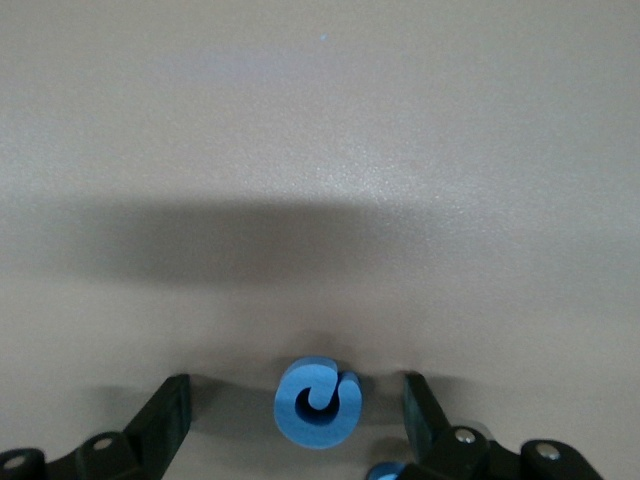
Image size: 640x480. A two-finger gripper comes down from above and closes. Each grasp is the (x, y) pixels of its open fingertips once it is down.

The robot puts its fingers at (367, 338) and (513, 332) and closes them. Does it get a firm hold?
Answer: No

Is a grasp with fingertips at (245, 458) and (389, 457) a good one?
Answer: No

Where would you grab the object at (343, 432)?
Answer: [[245, 399], [391, 400]]

